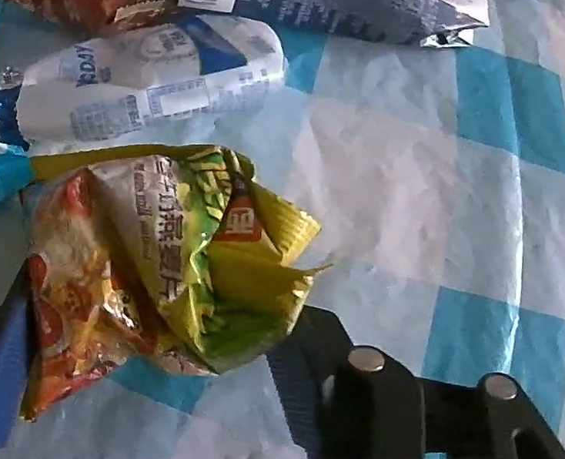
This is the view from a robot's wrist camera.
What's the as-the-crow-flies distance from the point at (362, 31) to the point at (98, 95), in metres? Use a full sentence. In the real scene, the point at (362, 31) and the point at (98, 95) are separated by 0.107 metres, point to point.
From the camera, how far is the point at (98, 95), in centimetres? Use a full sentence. From where the picture was taken, the point at (98, 95) is about 11.9 centimetres away.
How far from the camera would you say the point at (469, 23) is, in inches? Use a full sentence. The point at (469, 23) is at a depth of 6.7 inches.
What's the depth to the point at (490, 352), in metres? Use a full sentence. From where the picture was taken, the point at (490, 352) is about 0.130 metres away.
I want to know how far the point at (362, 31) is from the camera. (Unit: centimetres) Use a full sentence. In camera coordinates, the point at (362, 31) has a depth of 17.3 centimetres.
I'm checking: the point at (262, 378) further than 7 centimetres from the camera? Yes
